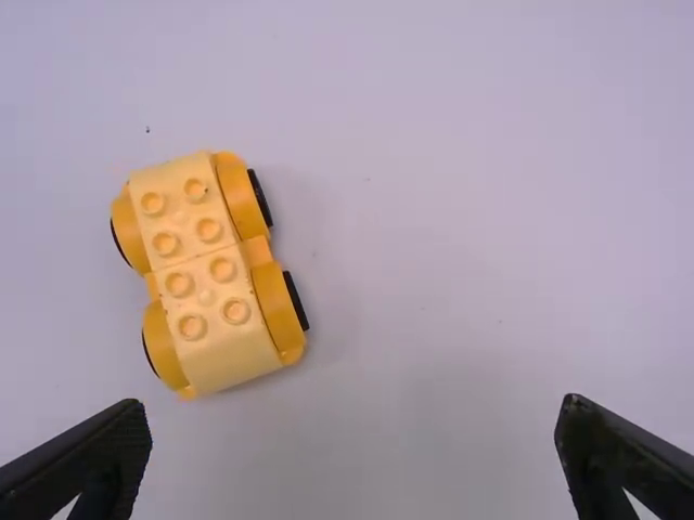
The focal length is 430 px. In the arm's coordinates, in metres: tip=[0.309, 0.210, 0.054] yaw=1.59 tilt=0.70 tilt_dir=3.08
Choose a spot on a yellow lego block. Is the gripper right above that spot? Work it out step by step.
Yellow lego block: at (191, 221)
Spot straight below the gripper: (337, 396)
Offset right in the image: about -0.055 m
Offset up in the image: about 0.064 m
Image right, in the arm's axes = (cos(yaw), sin(yaw)) = (cos(1.59), sin(1.59)) = (-0.019, 1.000)
Image up, in the arm's axes = (-sin(yaw), cos(yaw)) = (-1.000, -0.019)
Move = offset right * image right + offset up * image up = -0.055 * (-0.019, 1.000) + 0.064 * (-1.000, -0.019) = (-0.063, -0.056) m
New position = tip + move = (0.309, 0.210) + (-0.063, -0.056) = (0.246, 0.154) m
Length of the move = sqrt((-0.063)^2 + (-0.056)^2) = 0.084 m
Lined up (within 0.02 m)? 0.084 >= 0.02, so no
